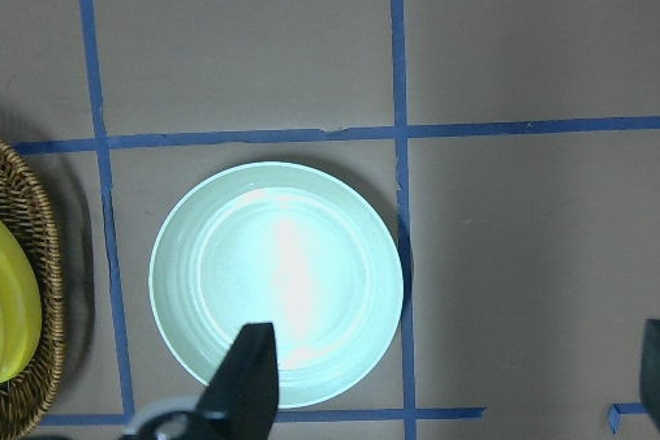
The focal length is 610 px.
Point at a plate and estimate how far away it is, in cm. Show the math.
Position in the image: (271, 241)
Edge pixels: (155, 243), (398, 320)
Size in the image = √((398 − 155)² + (320 − 243)²) = 255 px
Actual size ≈ 19.8 cm
Distance = focal length × actual size ÷ size in the image = 610 × 19.8 ÷ 255 = 47.4 cm
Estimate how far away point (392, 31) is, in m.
0.46
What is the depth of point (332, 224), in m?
0.48
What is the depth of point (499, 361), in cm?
50.0
